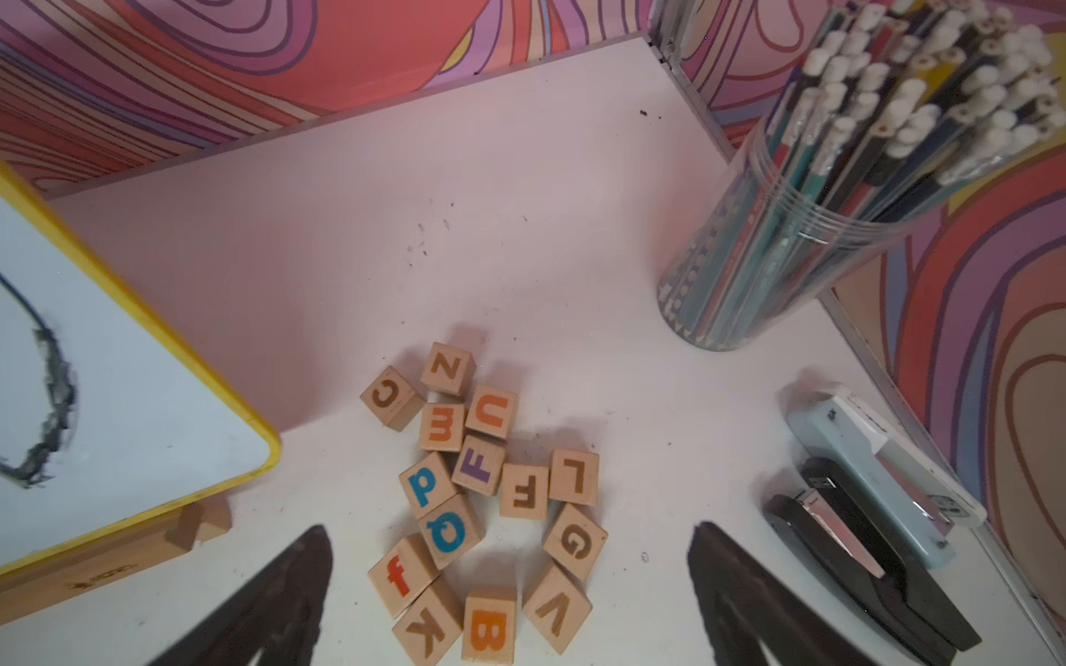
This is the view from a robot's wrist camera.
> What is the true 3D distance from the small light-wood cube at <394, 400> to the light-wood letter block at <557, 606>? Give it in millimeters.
158 mm
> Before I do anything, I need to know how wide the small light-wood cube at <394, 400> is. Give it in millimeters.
36 mm
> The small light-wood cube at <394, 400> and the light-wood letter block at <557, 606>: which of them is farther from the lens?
the small light-wood cube
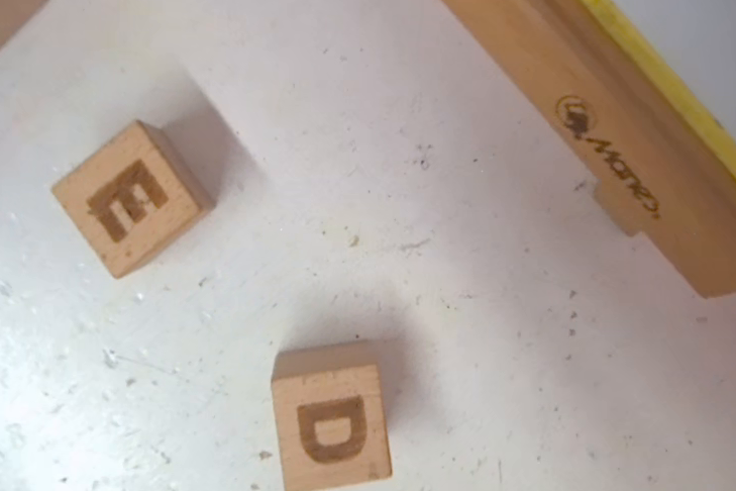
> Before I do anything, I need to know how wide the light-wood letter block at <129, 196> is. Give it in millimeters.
32 mm
